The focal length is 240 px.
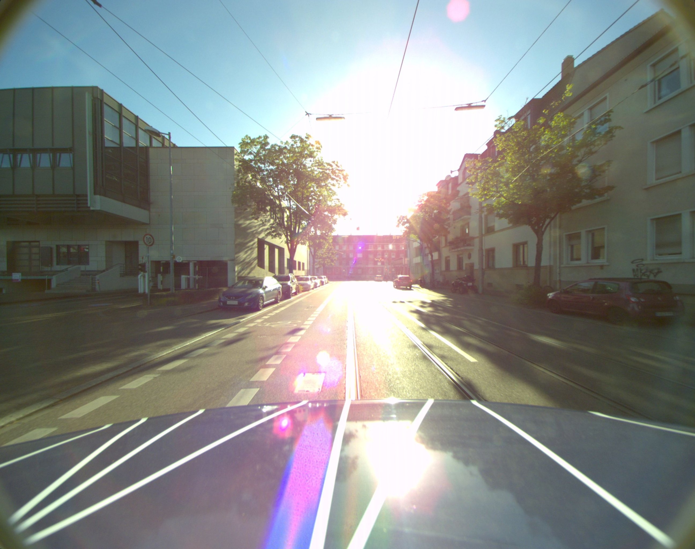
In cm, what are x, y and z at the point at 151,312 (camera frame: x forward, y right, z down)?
(1016, -822, 145)

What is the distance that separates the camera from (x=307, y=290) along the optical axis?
25308mm

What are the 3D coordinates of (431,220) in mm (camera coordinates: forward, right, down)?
(25475, 8606, -5950)

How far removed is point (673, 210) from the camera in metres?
9.07

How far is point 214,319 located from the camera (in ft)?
30.3

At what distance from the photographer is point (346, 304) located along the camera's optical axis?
13.6 m

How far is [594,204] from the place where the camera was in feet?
39.1

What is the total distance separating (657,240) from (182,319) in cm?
1850

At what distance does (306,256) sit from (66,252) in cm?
3420

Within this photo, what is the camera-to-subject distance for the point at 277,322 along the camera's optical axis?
8.96 m

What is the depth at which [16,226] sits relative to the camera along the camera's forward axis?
19.6 metres

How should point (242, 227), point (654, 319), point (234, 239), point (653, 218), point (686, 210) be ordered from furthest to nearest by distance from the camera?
point (242, 227) → point (234, 239) → point (653, 218) → point (686, 210) → point (654, 319)

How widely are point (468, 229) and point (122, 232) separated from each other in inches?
1221

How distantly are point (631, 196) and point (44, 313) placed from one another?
80.6 feet

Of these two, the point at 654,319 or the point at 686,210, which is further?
the point at 686,210

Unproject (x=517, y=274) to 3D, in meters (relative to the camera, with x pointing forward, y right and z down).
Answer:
(17.59, 12.14, -0.18)

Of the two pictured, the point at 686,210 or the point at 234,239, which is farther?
the point at 234,239

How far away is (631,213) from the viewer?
410 inches

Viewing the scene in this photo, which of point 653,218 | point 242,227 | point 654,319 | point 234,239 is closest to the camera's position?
point 654,319

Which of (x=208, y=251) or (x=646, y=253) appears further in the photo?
(x=208, y=251)

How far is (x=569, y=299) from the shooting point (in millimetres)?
9282

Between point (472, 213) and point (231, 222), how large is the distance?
869 inches

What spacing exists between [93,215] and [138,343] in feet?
70.1
